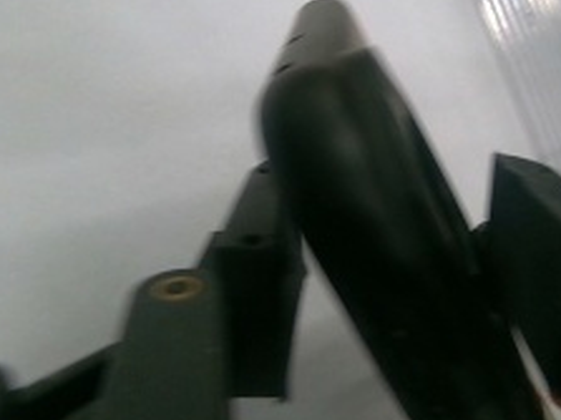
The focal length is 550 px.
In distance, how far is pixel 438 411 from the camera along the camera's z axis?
0.09m

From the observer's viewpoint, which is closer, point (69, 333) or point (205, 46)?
point (69, 333)

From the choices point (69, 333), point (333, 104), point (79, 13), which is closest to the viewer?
point (333, 104)

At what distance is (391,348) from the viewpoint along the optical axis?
8.5 centimetres

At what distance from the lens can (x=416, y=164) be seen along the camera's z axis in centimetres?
8.1

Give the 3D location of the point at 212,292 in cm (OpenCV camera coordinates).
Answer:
(-0.9, 1.1, 7.4)

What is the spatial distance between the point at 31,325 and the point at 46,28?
0.09m

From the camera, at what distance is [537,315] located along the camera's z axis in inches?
3.41

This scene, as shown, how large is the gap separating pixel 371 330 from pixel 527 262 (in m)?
0.03

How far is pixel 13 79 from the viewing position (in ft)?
0.54

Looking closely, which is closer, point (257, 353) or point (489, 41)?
point (257, 353)

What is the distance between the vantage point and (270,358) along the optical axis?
0.09m

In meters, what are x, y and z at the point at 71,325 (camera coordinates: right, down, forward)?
(-0.057, 0.032, 0.158)

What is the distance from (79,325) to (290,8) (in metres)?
0.14

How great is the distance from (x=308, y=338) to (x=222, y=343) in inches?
5.25

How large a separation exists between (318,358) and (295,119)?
13.6cm

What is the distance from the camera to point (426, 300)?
0.263ft

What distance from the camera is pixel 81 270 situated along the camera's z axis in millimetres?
163

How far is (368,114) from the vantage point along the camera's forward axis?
7.6cm

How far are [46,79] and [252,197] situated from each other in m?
0.10

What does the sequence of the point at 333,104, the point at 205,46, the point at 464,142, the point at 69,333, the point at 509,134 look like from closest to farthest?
the point at 333,104
the point at 69,333
the point at 205,46
the point at 464,142
the point at 509,134

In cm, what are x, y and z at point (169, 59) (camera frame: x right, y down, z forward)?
(-3.7, -5.2, 19.0)
